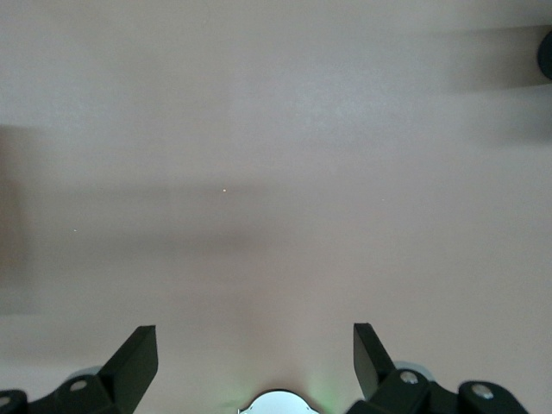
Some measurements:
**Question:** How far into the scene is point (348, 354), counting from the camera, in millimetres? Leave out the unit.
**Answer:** 711

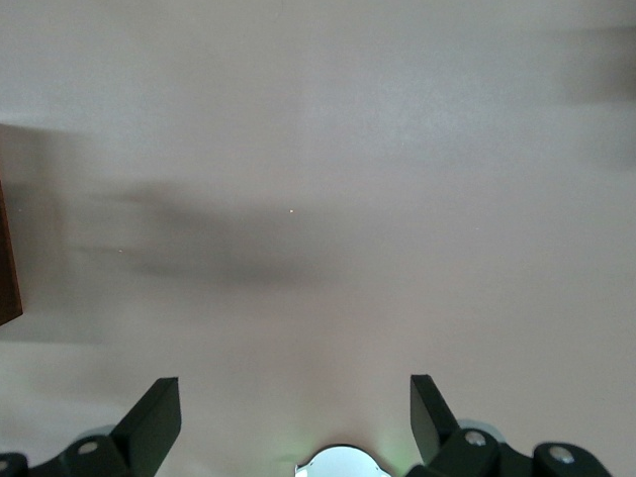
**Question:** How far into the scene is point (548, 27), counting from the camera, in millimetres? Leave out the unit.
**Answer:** 558

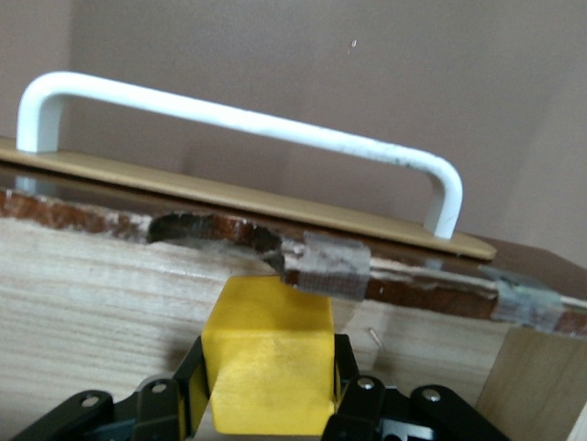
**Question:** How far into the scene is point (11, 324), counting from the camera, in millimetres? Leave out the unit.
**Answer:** 181

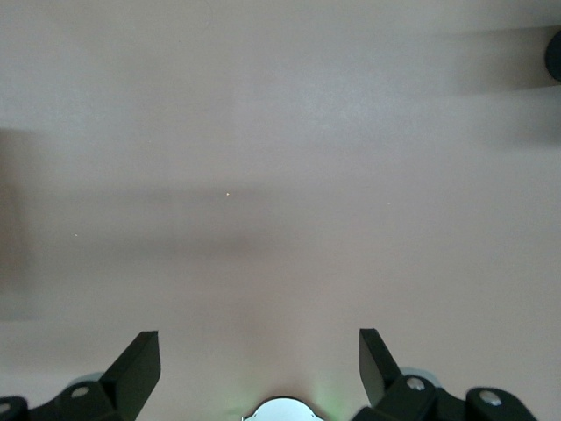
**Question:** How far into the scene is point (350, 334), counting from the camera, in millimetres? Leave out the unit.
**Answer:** 698

